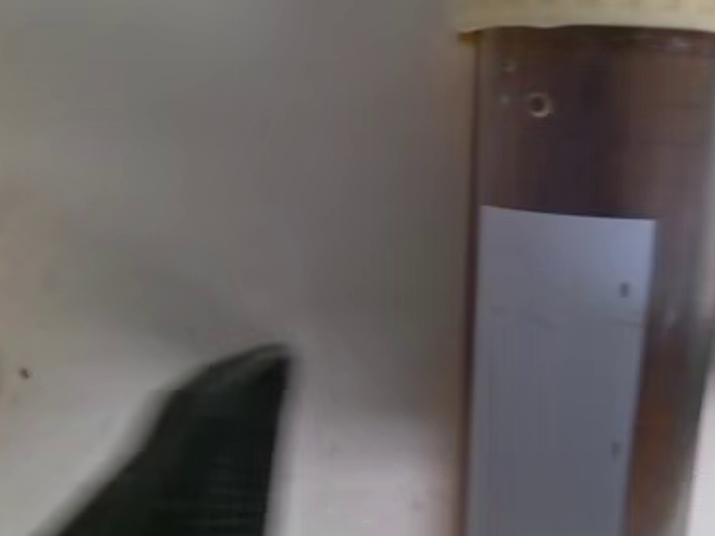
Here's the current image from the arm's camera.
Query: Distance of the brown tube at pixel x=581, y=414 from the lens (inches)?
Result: 3.1 in
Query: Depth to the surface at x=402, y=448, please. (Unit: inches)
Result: 4.2 in
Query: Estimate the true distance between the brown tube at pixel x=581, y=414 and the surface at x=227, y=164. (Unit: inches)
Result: 2.1 in
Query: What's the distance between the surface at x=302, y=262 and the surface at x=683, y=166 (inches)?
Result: 1.9 in
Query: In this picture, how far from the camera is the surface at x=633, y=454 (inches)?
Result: 3.1 in
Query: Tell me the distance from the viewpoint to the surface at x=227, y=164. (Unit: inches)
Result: 3.9 in
